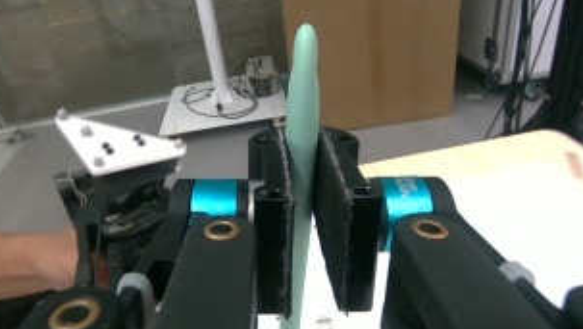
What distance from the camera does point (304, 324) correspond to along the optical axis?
40.7cm

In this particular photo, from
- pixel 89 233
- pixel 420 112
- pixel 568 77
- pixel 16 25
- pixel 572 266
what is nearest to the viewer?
pixel 89 233

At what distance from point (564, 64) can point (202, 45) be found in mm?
1869

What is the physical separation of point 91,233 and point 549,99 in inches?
56.25

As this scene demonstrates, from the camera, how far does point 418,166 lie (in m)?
0.634

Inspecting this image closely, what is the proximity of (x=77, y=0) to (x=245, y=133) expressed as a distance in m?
1.247

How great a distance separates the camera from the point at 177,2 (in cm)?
234.4

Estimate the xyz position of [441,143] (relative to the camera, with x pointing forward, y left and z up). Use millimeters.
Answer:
(1882, -649, 95)

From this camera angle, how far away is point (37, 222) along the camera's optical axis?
1693 mm

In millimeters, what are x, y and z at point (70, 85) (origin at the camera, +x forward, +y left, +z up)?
(2469, 1376, 490)

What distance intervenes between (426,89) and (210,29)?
1085 mm

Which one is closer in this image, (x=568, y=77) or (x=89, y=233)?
(x=89, y=233)

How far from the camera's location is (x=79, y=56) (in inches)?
94.11

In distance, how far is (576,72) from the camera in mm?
1245

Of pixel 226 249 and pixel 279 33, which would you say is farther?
pixel 279 33

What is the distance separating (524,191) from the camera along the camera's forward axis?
540mm

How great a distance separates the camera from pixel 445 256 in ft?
0.211

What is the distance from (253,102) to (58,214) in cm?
109.9

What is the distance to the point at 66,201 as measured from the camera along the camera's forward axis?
5.642 feet

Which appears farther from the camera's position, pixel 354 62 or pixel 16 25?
pixel 16 25

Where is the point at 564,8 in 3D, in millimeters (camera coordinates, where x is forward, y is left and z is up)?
(1218, -763, 439)

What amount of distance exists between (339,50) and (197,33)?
1.029 meters

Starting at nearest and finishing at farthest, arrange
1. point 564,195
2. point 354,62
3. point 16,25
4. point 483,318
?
point 483,318, point 564,195, point 354,62, point 16,25
